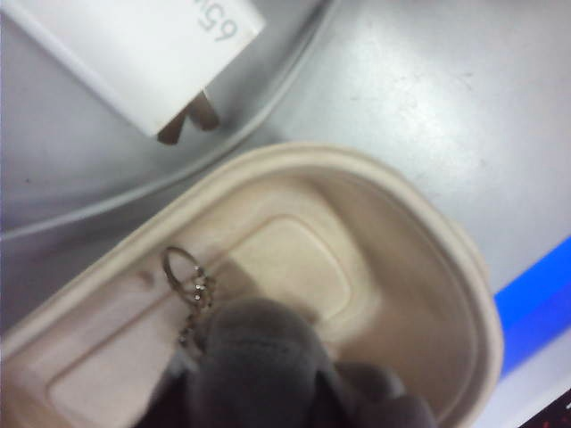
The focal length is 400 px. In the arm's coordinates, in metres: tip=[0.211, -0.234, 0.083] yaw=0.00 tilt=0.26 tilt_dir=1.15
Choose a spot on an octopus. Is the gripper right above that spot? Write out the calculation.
Octopus: pixel (268, 366)
Spot straight below the gripper: (253, 377)
Offset right in the image: about 0.003 m
Offset up in the image: about 0.007 m
Image right, in the arm's axes = (cos(yaw), sin(yaw)) = (cos(0.00), sin(0.00)) = (1.000, 0.000)
Image up, in the arm's axes = (-sin(yaw), cos(yaw)) = (0.000, 1.000)
Move = offset right * image right + offset up * image up = 0.003 * (1.000, 0.000) + 0.007 * (0.000, 1.000) = (0.003, 0.007) m
New position = tip + move = (0.211, -0.234) + (0.003, 0.007) = (0.214, -0.227) m
Distance to move = sqrt(0.003^2 + 0.007^2) = 0.008 m
Lined up (within 0.02 m)? 0.008 < 0.02, so yes
